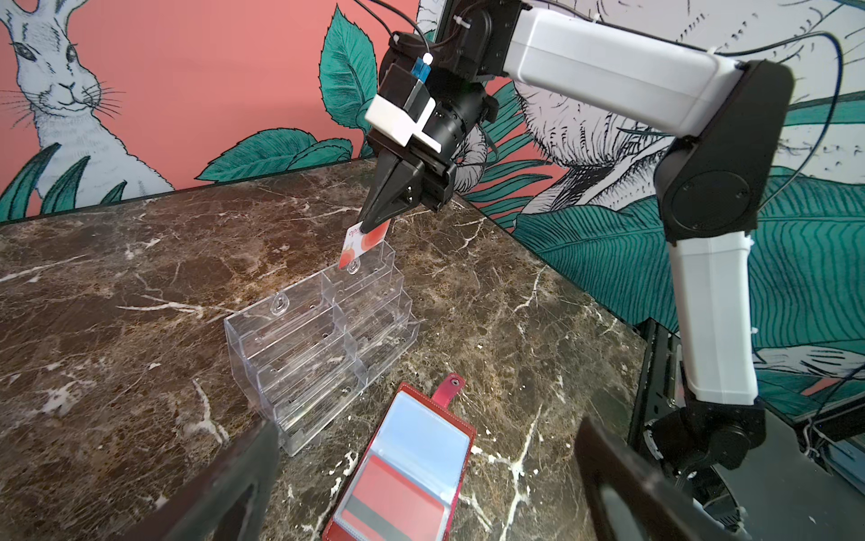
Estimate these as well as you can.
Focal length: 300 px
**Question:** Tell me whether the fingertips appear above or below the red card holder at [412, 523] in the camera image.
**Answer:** In the camera image, the fingertips are above the red card holder at [412, 523].

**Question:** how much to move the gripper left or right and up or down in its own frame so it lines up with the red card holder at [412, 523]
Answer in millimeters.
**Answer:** The gripper should go 8 millimeters left and 240 millimeters down.

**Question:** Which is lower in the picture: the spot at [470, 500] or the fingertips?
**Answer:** In the picture, the spot at [470, 500] appears lower than the fingertips.

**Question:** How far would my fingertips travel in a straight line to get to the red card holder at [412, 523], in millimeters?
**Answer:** Estimated at 256 millimeters.

